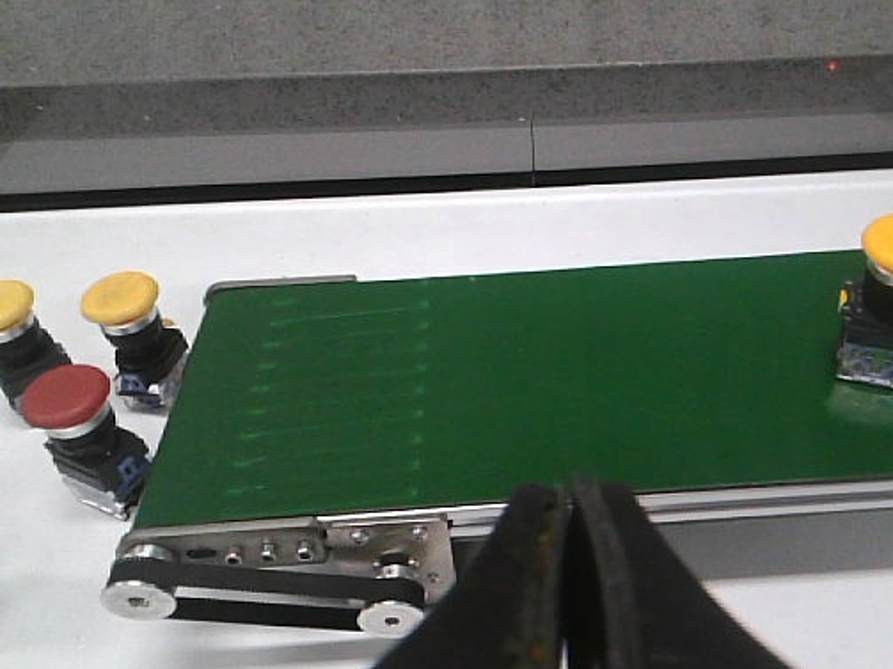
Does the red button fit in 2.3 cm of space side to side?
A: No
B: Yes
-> A
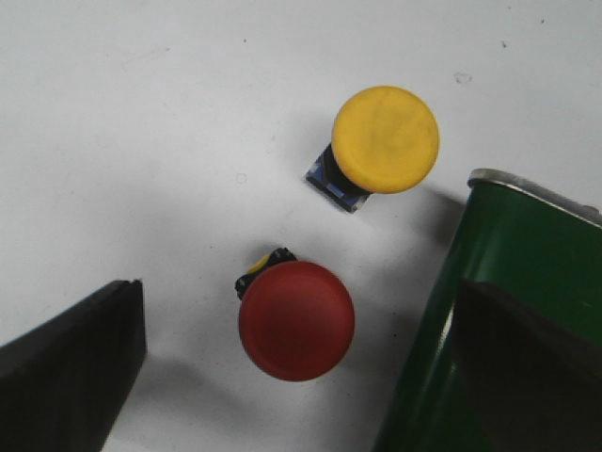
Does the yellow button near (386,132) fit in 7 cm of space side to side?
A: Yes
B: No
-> A
